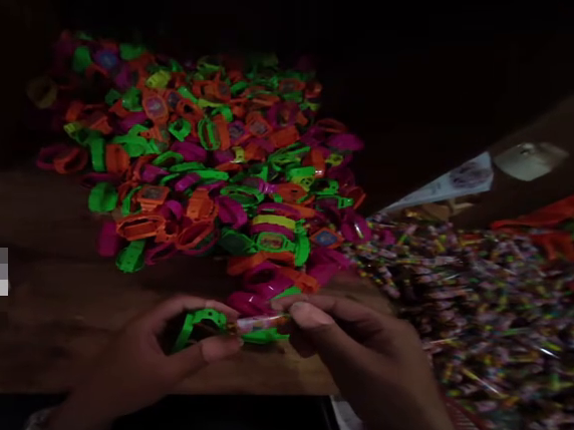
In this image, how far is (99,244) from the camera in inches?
12.89

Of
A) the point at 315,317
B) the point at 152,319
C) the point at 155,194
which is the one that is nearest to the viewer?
the point at 152,319

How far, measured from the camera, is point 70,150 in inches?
15.20

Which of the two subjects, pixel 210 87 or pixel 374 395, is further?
pixel 210 87

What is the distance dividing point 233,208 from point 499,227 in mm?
478

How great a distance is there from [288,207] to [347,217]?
12.7 centimetres

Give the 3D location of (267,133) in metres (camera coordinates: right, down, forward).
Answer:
(-0.037, -0.171, 0.574)

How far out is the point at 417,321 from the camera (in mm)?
498

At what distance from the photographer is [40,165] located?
0.37 m

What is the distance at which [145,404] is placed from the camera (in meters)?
0.16

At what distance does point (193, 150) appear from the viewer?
541 millimetres

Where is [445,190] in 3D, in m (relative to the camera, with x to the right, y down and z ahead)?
(0.227, -0.040, 0.640)

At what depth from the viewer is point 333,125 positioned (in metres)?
0.67

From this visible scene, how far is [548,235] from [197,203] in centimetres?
58.2

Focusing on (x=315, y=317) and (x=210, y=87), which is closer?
(x=315, y=317)

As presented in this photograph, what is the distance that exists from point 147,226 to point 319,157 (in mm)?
329

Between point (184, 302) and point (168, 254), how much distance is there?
0.18 metres

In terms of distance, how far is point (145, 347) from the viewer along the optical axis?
17.0 centimetres

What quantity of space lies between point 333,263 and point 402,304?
135mm

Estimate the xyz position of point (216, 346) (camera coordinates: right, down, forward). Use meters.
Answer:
(-0.039, 0.109, 0.185)

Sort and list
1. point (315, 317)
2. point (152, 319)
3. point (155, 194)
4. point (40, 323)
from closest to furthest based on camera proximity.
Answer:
1. point (152, 319)
2. point (315, 317)
3. point (40, 323)
4. point (155, 194)

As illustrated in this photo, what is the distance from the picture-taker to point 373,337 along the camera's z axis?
0.21 m
